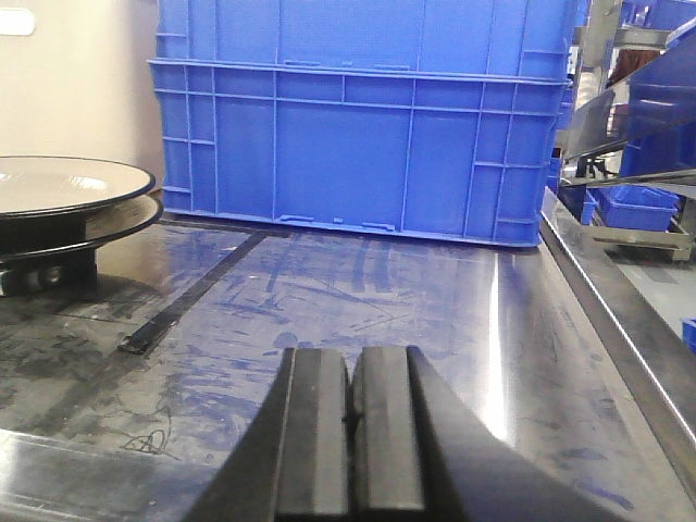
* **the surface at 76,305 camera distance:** 0.381 m
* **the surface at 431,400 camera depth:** 0.093 m
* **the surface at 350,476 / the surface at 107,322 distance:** 0.323 m
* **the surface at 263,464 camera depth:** 0.078 m
